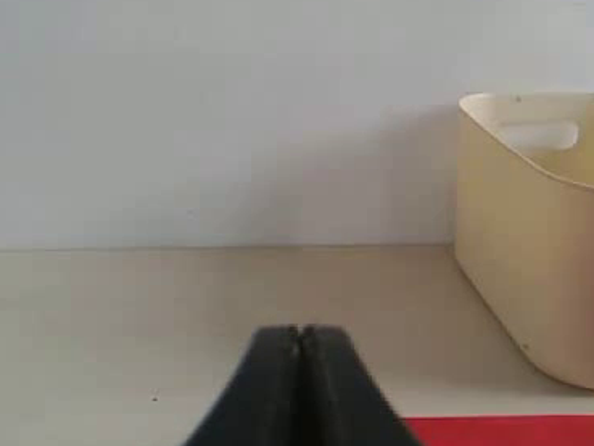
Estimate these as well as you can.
the surface at x=255, y=292 camera depth: 62.9 centimeters
the surface at x=551, y=372 camera depth: 52.8 centimeters
the surface at x=543, y=63 camera depth: 64.8 centimeters
the surface at x=198, y=382 camera depth: 51.7 centimeters
the surface at x=68, y=271 camera depth: 65.2 centimeters
the surface at x=453, y=351 camera depth: 55.6 centimeters
